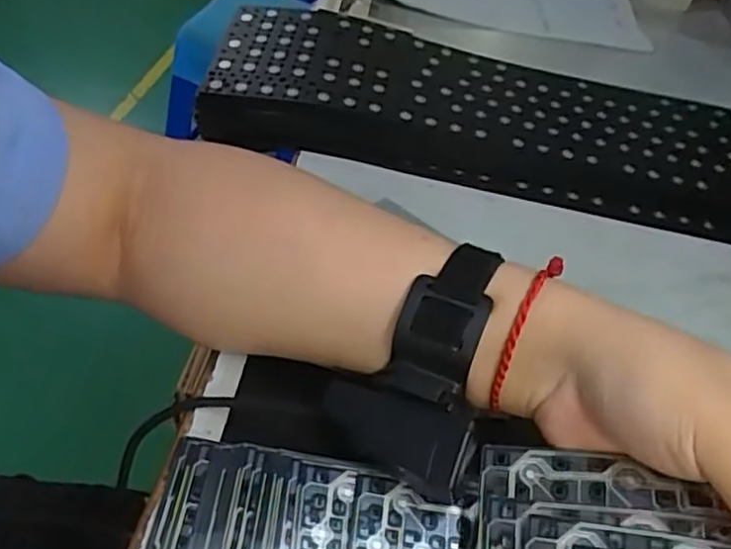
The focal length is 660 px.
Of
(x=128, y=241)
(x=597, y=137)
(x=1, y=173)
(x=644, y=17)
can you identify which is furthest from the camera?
(x=644, y=17)

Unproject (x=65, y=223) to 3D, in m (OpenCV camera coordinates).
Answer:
(-0.147, -0.025, 0.324)

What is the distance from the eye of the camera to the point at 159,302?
0.332 metres

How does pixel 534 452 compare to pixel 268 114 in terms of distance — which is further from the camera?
pixel 268 114

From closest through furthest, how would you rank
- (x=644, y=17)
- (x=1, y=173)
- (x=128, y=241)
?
1. (x=1, y=173)
2. (x=128, y=241)
3. (x=644, y=17)

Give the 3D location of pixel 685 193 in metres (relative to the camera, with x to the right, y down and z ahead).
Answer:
(0.243, -0.062, 0.505)

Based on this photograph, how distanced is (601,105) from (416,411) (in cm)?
37.4

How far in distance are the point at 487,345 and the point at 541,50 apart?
0.475 m

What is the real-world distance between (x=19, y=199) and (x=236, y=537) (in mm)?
166

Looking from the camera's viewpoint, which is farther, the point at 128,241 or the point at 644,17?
the point at 644,17

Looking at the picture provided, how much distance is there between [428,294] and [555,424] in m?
0.075

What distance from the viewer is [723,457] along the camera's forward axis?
224 millimetres

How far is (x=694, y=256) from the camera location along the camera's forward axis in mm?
477

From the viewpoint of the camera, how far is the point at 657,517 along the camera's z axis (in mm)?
244

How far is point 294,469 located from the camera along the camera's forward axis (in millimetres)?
284

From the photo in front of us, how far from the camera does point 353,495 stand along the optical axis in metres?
0.282

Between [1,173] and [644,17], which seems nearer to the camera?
[1,173]

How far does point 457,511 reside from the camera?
283 mm

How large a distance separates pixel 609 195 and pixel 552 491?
0.292m

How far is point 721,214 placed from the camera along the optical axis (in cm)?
50.2

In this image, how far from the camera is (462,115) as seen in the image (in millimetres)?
504

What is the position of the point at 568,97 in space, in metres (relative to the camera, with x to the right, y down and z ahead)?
(0.169, -0.148, 0.553)

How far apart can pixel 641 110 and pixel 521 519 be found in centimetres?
42.1
